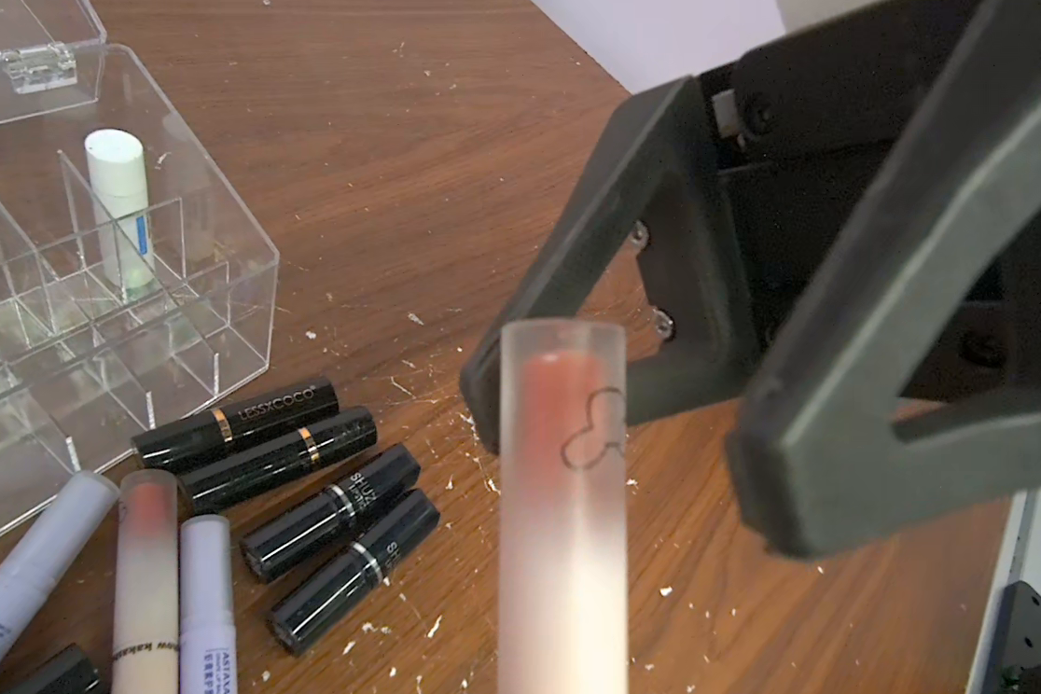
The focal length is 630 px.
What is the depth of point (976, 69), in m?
0.07
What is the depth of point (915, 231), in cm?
6.0
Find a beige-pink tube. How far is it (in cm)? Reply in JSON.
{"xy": [562, 514], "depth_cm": 8.3}
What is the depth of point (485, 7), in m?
0.63
